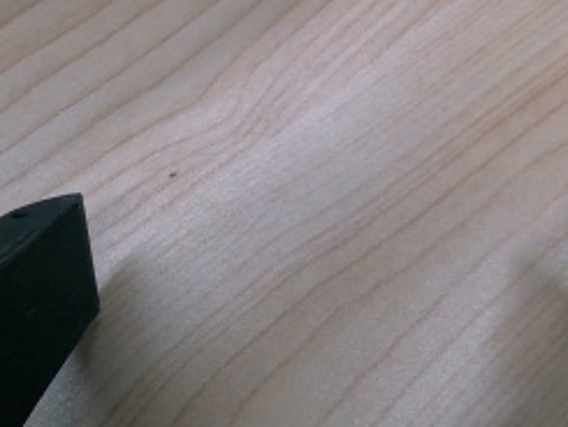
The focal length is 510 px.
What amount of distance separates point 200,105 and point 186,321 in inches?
1.95

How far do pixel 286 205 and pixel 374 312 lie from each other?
0.028 metres

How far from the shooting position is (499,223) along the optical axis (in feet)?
0.335

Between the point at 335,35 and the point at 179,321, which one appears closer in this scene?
the point at 179,321

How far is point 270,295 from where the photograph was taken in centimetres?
9.8

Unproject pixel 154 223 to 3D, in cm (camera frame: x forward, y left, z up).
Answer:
(10.5, 2.7, -0.2)

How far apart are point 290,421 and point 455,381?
3.0 centimetres

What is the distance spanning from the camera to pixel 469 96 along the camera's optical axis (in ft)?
0.378

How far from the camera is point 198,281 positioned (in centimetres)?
9.9

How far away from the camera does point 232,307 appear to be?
3.82 inches

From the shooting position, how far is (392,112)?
0.114 metres

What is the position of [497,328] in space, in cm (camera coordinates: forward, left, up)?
(9.4, -4.0, -2.2)

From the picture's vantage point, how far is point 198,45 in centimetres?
12.3

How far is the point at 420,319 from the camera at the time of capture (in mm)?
95

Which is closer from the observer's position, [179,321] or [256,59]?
[179,321]

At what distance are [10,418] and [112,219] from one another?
0.155ft

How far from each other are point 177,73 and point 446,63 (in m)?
0.064

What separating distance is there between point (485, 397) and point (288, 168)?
0.059 meters

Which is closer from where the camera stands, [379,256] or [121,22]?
[379,256]

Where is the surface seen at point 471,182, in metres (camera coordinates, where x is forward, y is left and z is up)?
(0.106, -0.040, 0.007)

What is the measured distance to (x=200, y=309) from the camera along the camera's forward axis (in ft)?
0.318
